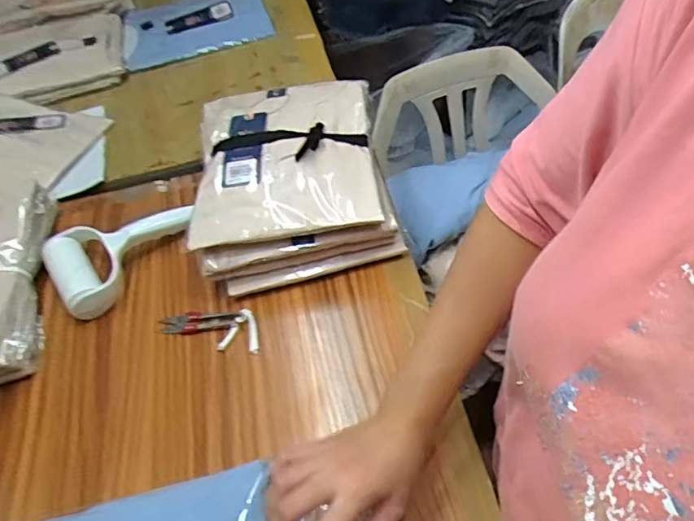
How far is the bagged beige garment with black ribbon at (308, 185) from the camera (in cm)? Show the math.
Endpoints: (187, 239), (382, 212)
Actual size: about 23.1 cm
Apparent size = sqrt((382 - 187)^2 + (239 - 212)^2) = 197 px
Focal length: about 530 px
Depth = focal length * actual size / apparent size = 530 * 23.1 / 197 = 62.1 cm
